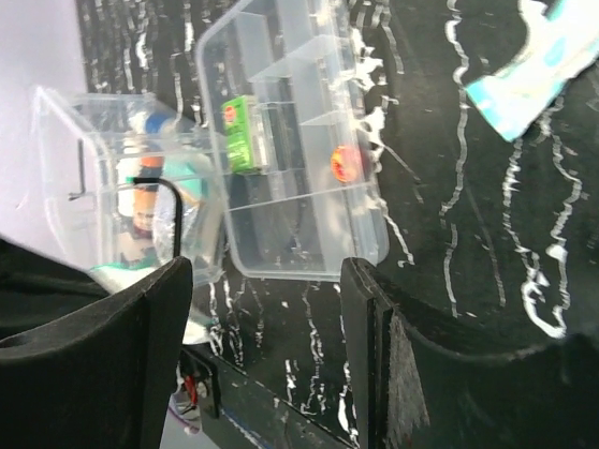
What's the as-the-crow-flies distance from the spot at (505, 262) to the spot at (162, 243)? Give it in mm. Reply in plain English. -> The estimated distance from the spot at (162, 243) to the spot at (505, 262) is 294 mm.
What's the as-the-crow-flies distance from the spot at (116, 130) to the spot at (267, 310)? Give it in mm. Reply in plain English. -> The estimated distance from the spot at (267, 310) to the spot at (116, 130) is 266 mm.
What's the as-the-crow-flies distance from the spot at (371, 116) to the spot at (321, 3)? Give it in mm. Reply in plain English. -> The estimated distance from the spot at (321, 3) to the spot at (371, 116) is 82 mm.
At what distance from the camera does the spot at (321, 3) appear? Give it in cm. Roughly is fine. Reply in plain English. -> The z-distance from the camera to the spot at (321, 3) is 27 cm.
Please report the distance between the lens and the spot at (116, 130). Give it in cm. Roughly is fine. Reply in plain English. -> In this image, the depth of the spot at (116, 130) is roughly 46 cm.
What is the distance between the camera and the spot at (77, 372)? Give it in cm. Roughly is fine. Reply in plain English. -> The spot at (77, 372) appears at a camera distance of 6 cm.
